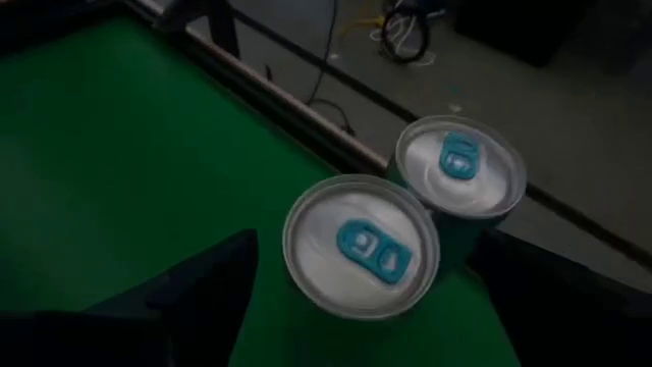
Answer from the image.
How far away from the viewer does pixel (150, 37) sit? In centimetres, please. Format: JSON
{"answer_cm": 41.1}
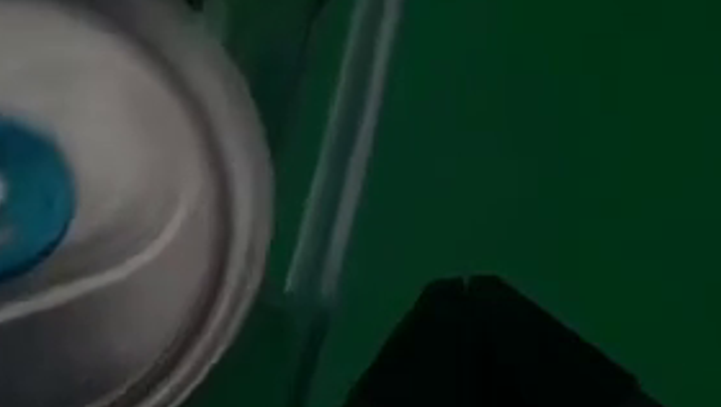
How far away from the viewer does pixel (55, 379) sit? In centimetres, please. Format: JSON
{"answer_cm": 7.5}
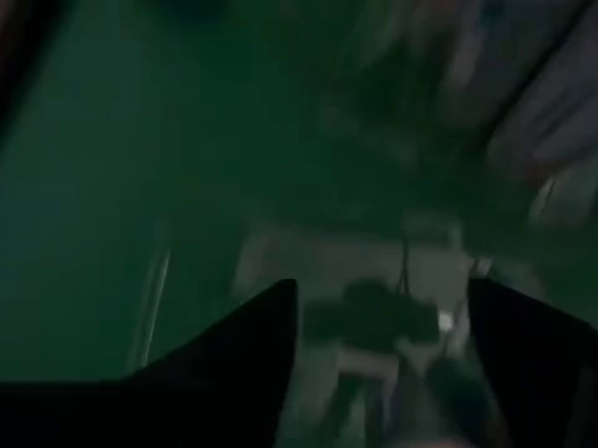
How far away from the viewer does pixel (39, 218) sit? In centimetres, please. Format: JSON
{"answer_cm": 35.7}
